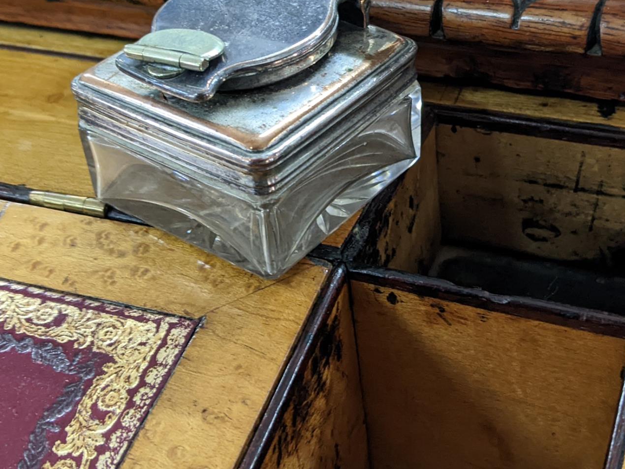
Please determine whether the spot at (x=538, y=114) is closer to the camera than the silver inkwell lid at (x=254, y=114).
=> Nope
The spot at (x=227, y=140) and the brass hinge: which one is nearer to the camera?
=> The spot at (x=227, y=140)
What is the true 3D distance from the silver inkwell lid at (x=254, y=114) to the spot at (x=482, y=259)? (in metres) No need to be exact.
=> 0.11 meters
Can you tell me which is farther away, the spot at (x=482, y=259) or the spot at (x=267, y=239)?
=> The spot at (x=482, y=259)
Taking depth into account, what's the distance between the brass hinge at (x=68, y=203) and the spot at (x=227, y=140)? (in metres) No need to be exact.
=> 0.06 meters
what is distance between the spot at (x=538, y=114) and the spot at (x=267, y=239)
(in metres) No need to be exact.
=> 0.09 meters
